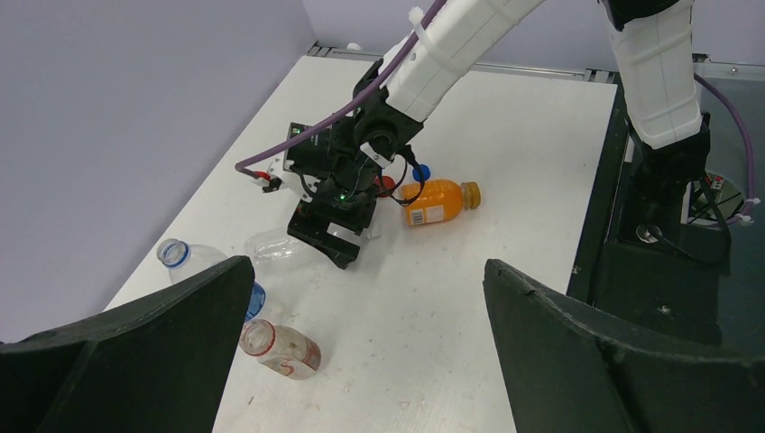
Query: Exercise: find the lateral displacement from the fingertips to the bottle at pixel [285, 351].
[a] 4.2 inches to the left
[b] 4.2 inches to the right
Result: [a] 4.2 inches to the left
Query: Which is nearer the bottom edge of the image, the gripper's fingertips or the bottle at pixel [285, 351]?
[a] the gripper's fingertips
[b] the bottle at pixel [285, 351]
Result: [b] the bottle at pixel [285, 351]
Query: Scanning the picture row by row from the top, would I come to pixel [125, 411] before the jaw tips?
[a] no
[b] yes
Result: [a] no
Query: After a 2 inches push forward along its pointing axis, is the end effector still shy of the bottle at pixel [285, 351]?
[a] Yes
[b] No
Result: [a] Yes
